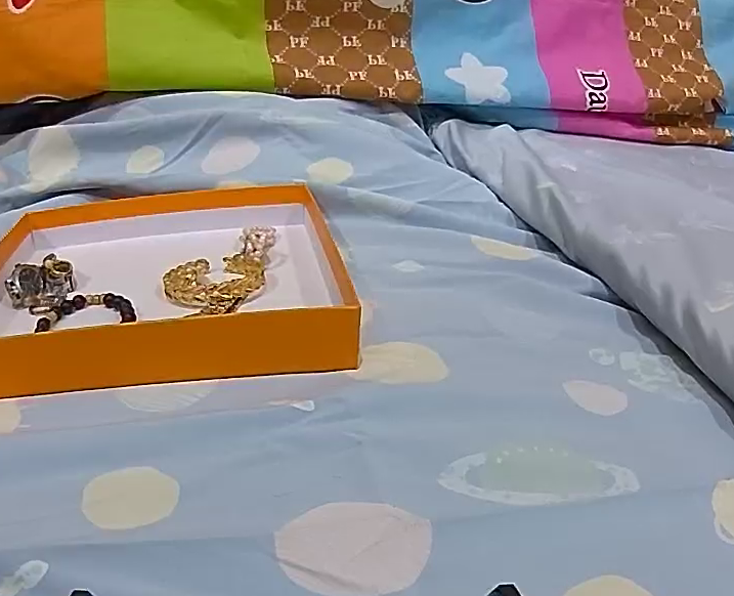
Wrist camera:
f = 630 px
[request] Check if the spot at (516, 56) is closer to camera than the spot at (87, 502).
[reply] No.
[request] Ranking the spot at (471, 143) and the spot at (385, 517) by distance from the camera, which comes out farther?
[reply] spot at (471, 143)
[request] Quick one: depth of the spot at (395, 575) (centimetres)? Number only.
[reply] 17
[request] Between the spot at (516, 56) and the spot at (137, 89), what's the distance (centimetres)? Number only.
[reply] 38
[request] Need the closer of the spot at (70, 539) and the spot at (137, 89) to the camera.
[reply] spot at (70, 539)
[request] Distance of the spot at (87, 502) relative to the spot at (70, 539) (centimetres)? Number only.
[reply] 2
